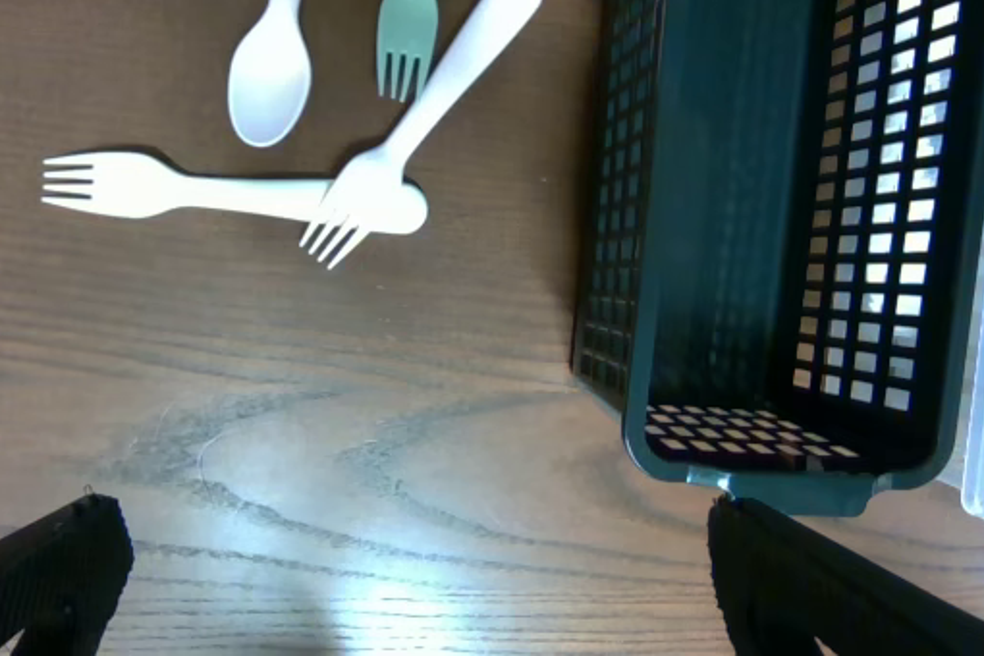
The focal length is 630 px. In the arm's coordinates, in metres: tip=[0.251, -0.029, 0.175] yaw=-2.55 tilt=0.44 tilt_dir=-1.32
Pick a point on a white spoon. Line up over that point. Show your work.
White spoon: at (273, 68)
Going straight down, the gripper lands at: (344, 368)
Error right in the picture ~ -0.030 m
Error up in the picture ~ 0.127 m
Picture right, in the arm's axes = (cos(yaw), sin(yaw)) = (cos(-2.55), sin(-2.55)) = (-0.830, -0.558)
Picture up, in the arm's axes = (-sin(yaw), cos(yaw)) = (0.558, -0.830)
Move = error right * picture right + error up * picture up = -0.030 * (-0.830, -0.558) + 0.127 * (0.558, -0.830) = (0.096, -0.089) m
New position = tip + move = (0.251, -0.029) + (0.096, -0.089) = (0.347, -0.118) m
Distance to move = sqrt(0.096**2 + (-0.089)**2) = 0.131 m
Lined up before moving (within 0.02 m)? 0.131 >= 0.02, so no
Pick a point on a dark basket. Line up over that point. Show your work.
Dark basket: at (795, 136)
Going straight down, the gripper lands at: (344, 368)
Error right in the picture ~ 0.215 m
Error up in the picture ~ 0.111 m
Picture right, in the arm's axes = (cos(yaw), sin(yaw)) = (cos(-2.55), sin(-2.55)) = (-0.830, -0.558)
Picture up, in the arm's axes = (-sin(yaw), cos(yaw)) = (0.558, -0.830)
Move = error right * picture right + error up * picture up = 0.215 * (-0.830, -0.558) + 0.111 * (0.558, -0.830) = (-0.117, -0.212) m
New position = tip + move = (0.251, -0.029) + (-0.117, -0.212) = (0.134, -0.241) m
Distance to move = sqrt((-0.117)**2 + (-0.212)**2) = 0.242 m
Lined up before moving (within 0.02 m)? 0.242 >= 0.02, so no
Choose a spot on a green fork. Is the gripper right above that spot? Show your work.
Green fork: at (410, 6)
Going straight down, the gripper lands at: (344, 368)
Error right in the picture ~ 0.027 m
Error up in the picture ~ 0.157 m
Picture right, in the arm's axes = (cos(yaw), sin(yaw)) = (cos(-2.55), sin(-2.55)) = (-0.830, -0.558)
Picture up, in the arm's axes = (-sin(yaw), cos(yaw)) = (0.558, -0.830)
Move = error right * picture right + error up * picture up = 0.027 * (-0.830, -0.558) + 0.157 * (0.558, -0.830) = (0.065, -0.145) m
New position = tip + move = (0.251, -0.029) + (0.065, -0.145) = (0.316, -0.174) m
Distance to move = sqrt(0.065**2 + (-0.145)**2) = 0.159 m
Lined up (within 0.02 m)? 0.159 >= 0.02, so no
